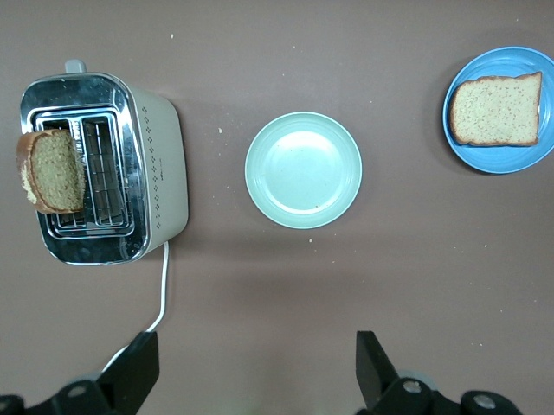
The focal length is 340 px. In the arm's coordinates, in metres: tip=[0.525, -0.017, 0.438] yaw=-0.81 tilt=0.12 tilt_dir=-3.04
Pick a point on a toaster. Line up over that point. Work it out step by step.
Toaster: pixel (124, 127)
Going straight down, the gripper lands at: (292, 200)
Offset right in the picture: about -0.203 m
Offset up in the picture: about 0.122 m
Picture right, in the arm's axes = (cos(yaw), sin(yaw)) = (cos(-0.81), sin(-0.81)) = (0.689, -0.724)
Picture up, in the arm's axes = (-sin(yaw), cos(yaw)) = (0.724, 0.689)
Move = offset right * picture right + offset up * picture up = -0.203 * (0.689, -0.724) + 0.122 * (0.724, 0.689) = (-0.052, 0.231) m
Target = tip + move = (0.525, -0.017) + (-0.052, 0.231) = (0.473, 0.214) m
Length of the move = sqrt((-0.052)^2 + 0.231^2) = 0.237 m
Lined up before moving (within 0.02 m)? 0.237 >= 0.02, so no
